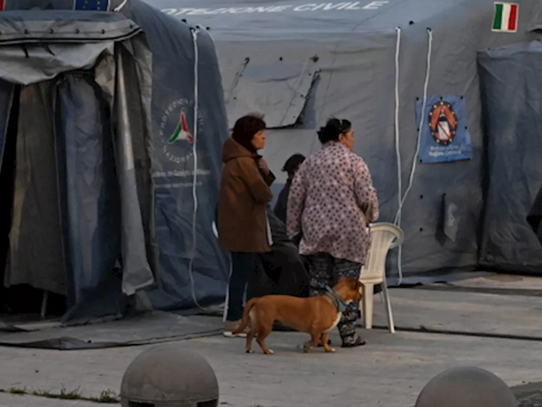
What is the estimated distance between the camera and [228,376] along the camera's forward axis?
9.42m

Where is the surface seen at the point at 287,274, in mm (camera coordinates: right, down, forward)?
(115, 512, 11627)

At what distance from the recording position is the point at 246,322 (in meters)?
10.5

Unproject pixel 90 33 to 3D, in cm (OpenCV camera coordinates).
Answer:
(-129, -121, 1152)

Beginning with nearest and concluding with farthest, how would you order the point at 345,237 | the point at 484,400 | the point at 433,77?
the point at 484,400
the point at 345,237
the point at 433,77

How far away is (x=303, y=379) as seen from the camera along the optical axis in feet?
30.6

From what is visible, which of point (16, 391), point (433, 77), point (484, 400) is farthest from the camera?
point (433, 77)

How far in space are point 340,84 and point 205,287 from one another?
10.9ft

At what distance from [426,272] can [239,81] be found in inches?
102

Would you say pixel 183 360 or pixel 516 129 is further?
pixel 516 129

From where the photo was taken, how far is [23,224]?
39.5 ft

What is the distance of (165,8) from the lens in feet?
60.1

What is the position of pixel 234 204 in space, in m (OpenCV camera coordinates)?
(-0.25, 0.00, 11.18)

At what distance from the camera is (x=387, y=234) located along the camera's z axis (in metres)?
11.6

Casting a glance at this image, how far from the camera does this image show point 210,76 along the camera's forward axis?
43.0 feet

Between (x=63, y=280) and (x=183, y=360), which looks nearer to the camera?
(x=183, y=360)

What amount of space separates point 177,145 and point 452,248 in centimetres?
423

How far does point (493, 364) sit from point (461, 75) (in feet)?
21.0

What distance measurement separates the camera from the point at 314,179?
35.4 ft

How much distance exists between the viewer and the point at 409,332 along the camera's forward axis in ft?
38.2

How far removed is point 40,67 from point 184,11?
22.1 feet

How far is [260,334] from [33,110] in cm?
278
